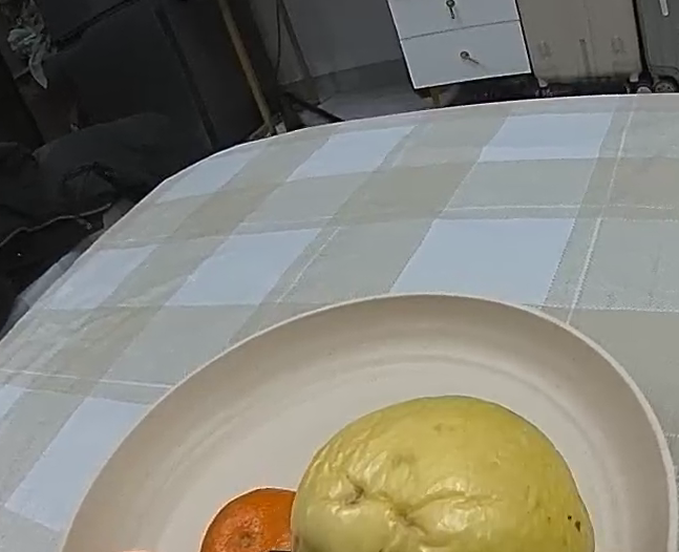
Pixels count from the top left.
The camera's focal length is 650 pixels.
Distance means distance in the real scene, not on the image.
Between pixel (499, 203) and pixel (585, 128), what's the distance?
11.9 cm
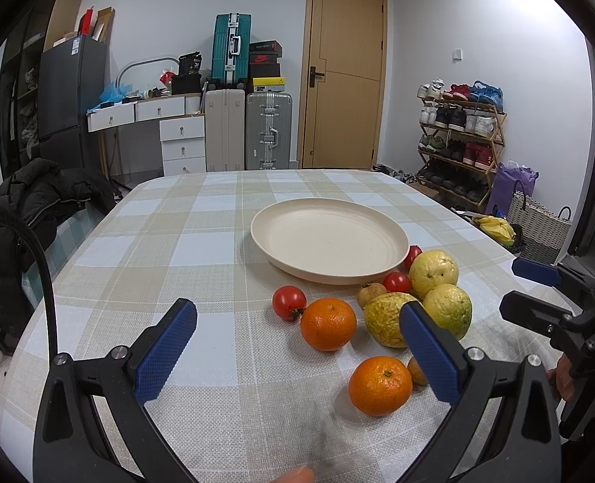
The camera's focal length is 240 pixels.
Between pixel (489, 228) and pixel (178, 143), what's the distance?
244.4 cm
